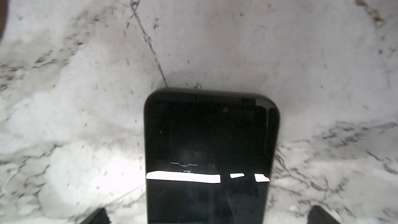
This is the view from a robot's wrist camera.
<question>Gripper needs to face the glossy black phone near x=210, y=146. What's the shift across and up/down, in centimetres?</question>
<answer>The planar move that aligns the end effector with the glossy black phone near x=210, y=146 is 0.4 cm to the right and 2.2 cm up.</answer>
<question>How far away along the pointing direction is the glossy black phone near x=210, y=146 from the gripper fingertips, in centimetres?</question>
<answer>The remaining forward travel before the fingers are even with the glossy black phone near x=210, y=146 is 2.5 cm.</answer>
